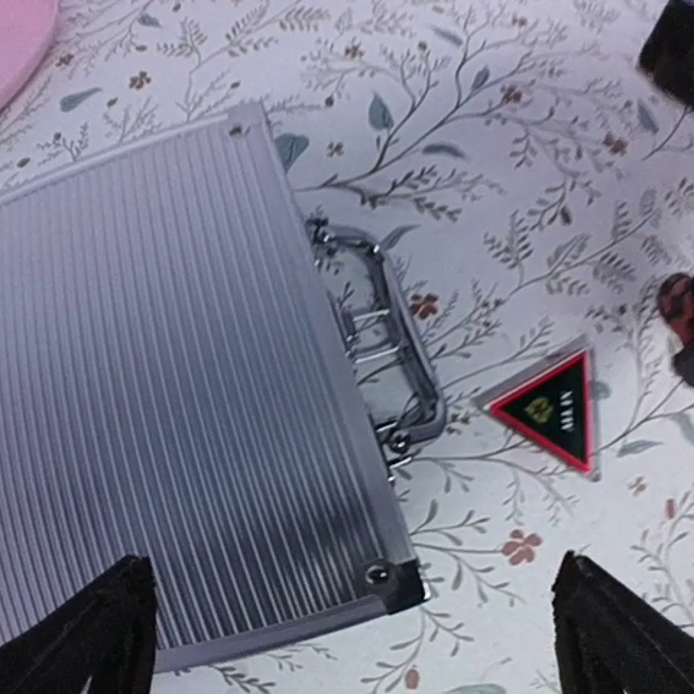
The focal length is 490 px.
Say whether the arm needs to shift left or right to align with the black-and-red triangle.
Right
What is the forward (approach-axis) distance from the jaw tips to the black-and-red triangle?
4.7 in
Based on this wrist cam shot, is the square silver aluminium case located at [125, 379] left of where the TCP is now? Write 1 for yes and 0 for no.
1
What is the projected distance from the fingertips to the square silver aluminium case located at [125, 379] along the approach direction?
2.8 in
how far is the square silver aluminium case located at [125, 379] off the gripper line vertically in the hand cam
Up: 0.3 in
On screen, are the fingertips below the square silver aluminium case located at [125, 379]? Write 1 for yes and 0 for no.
1
